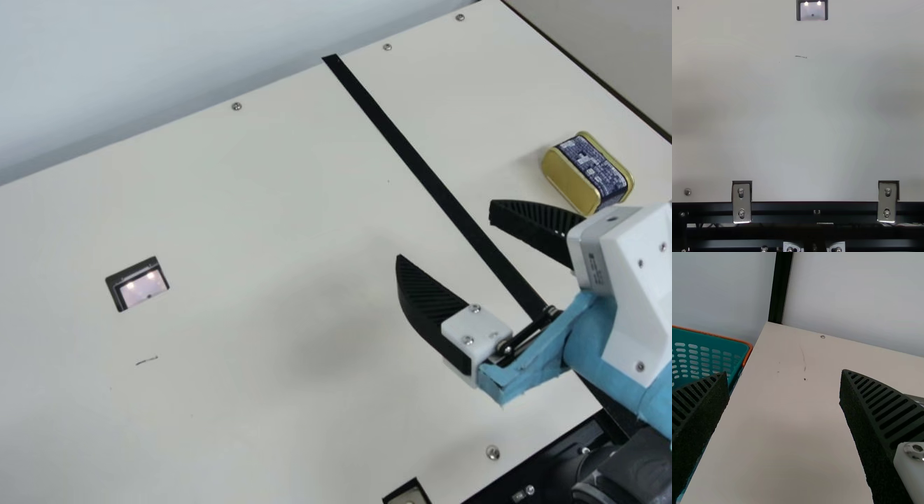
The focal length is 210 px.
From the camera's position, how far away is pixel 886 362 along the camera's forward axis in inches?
21.76

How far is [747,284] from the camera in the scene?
576mm

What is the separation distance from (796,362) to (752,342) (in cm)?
28.3

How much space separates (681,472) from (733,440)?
224mm

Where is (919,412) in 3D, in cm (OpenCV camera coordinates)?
(5.3, 1.5, 8.8)

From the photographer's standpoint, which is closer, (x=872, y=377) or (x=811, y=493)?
(x=811, y=493)

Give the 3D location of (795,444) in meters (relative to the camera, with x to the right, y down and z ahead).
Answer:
(-0.004, 0.102, 0.316)

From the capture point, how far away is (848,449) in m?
0.329

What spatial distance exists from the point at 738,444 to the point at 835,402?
0.198m

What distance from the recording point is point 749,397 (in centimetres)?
36.6

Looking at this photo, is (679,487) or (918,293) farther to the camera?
(918,293)

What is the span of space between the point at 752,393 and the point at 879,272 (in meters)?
0.451

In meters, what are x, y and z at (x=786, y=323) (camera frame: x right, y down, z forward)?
(-0.037, -0.170, 0.638)

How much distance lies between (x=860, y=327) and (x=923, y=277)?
200 mm

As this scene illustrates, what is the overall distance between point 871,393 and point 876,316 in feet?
1.860

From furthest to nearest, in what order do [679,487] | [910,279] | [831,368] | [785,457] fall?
[910,279], [831,368], [785,457], [679,487]

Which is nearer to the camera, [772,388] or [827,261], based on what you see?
[772,388]

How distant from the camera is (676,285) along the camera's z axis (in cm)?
59.0

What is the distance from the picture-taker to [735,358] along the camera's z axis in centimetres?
59.5

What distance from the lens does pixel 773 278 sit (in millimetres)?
517

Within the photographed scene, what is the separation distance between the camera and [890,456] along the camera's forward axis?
0.073 metres

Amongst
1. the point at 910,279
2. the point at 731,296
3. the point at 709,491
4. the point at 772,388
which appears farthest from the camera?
the point at 731,296

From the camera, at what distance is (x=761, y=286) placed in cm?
57.7
